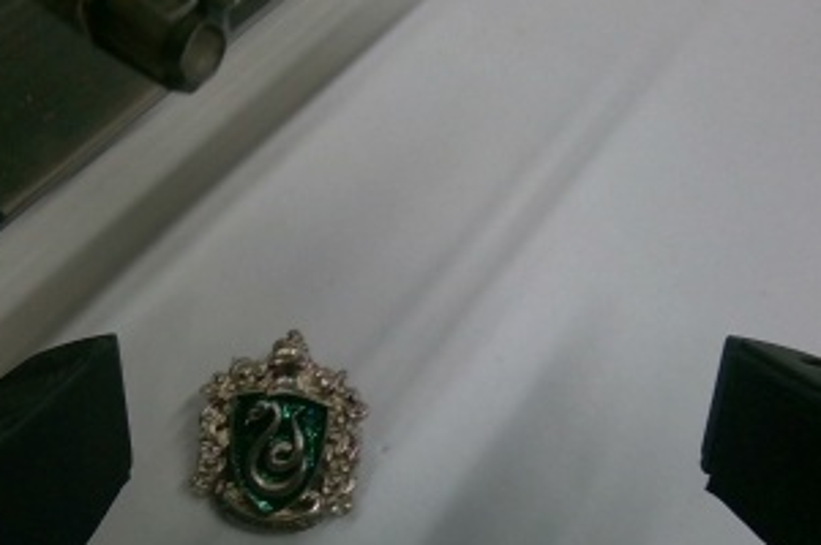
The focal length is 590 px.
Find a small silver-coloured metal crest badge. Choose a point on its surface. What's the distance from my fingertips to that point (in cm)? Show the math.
Where the fingertips would meet: pixel (413, 355), depth ≈ 11.4 cm
Small silver-coloured metal crest badge: pixel (285, 412), depth ≈ 12.2 cm
Ahead = object depth - fingertip depth = 12.2 - 11.4 = 0.8 cm
Right of the fingertips ≈ -2.6 cm
Down from the fingertips ≈ 1.2 cm
Straight-line distance = √(ahead² + right² + down²) = √(0.8² + (-2.6)² + 1.2²) = 3.0 cm
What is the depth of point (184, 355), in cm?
13.8
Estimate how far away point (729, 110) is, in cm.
17.6
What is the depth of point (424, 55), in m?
0.179
